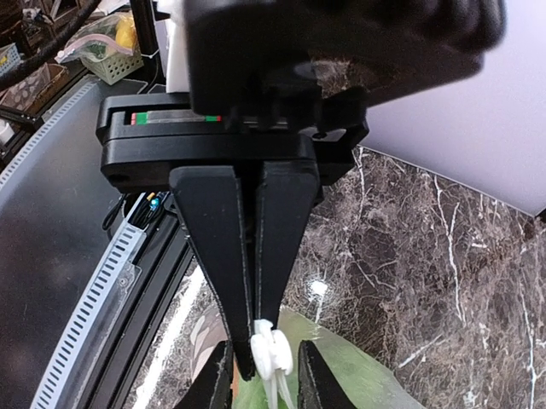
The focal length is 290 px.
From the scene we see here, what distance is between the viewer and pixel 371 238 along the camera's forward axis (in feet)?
1.407

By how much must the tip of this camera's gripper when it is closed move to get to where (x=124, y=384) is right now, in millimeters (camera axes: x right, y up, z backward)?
(-181, -178, -202)

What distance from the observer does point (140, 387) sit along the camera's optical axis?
0.296 metres

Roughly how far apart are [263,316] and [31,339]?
43.2cm

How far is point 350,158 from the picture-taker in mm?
116

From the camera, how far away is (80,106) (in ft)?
1.863

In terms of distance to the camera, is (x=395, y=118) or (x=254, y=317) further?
(x=395, y=118)

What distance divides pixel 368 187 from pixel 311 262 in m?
0.174

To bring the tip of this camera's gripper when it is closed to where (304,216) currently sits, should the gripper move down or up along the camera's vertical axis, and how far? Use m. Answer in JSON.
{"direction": "up", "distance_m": 0.048}

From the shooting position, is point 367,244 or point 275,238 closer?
point 275,238

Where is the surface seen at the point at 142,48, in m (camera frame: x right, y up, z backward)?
(-0.269, 0.343, -0.536)

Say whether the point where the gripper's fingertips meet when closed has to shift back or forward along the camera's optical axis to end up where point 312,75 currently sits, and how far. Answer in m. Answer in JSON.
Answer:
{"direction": "back", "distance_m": 0.048}

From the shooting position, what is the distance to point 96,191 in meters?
0.445

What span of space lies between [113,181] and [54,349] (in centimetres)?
38.7

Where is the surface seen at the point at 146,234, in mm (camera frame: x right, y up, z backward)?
(-177, -44, -409)

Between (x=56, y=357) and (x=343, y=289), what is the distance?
418mm

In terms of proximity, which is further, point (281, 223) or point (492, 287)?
point (492, 287)

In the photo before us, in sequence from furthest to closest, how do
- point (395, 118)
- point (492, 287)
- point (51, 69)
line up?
point (51, 69) > point (395, 118) > point (492, 287)

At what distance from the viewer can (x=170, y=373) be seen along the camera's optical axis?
1.018 feet

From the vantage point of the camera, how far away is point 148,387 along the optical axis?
0.297m

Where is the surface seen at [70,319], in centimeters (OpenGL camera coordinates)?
(-27.5, -16.3, -32.8)

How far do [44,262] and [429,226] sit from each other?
2.094 feet

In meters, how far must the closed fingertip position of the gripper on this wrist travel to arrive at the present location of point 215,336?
0.280

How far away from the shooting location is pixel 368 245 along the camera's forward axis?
1.381ft

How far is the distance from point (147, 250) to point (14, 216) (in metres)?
0.298

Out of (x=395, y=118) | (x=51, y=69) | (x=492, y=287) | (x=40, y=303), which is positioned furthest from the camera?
(x=51, y=69)

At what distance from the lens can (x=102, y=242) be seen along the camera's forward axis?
1.303ft
